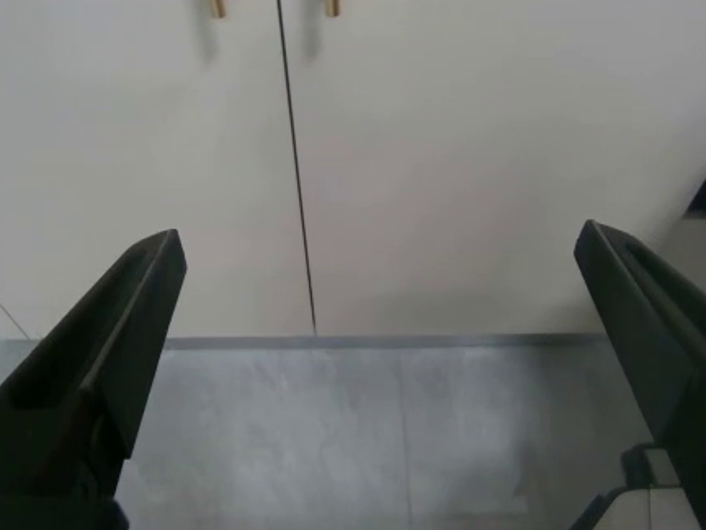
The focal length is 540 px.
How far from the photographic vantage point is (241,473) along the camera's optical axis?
2.554 ft

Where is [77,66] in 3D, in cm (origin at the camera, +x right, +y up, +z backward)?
(-23.4, 16.9, -44.5)

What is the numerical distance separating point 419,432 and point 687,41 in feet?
1.99

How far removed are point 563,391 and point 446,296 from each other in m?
0.30

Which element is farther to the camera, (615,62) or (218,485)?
(218,485)

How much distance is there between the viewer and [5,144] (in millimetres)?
507

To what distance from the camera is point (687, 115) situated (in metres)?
0.49

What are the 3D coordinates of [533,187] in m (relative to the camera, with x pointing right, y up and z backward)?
(0.190, 0.082, -0.561)

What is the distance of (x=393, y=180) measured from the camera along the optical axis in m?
0.55

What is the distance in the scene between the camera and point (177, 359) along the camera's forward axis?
2.976ft

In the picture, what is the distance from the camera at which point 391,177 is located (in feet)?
1.79

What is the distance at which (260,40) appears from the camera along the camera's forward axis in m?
0.43

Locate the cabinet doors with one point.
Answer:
(296,146)

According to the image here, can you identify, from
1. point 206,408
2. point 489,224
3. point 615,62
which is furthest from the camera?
point 206,408

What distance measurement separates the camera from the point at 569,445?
2.601 feet

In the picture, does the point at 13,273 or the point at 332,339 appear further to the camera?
the point at 332,339

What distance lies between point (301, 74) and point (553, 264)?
0.39 meters

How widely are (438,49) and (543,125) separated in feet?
0.43
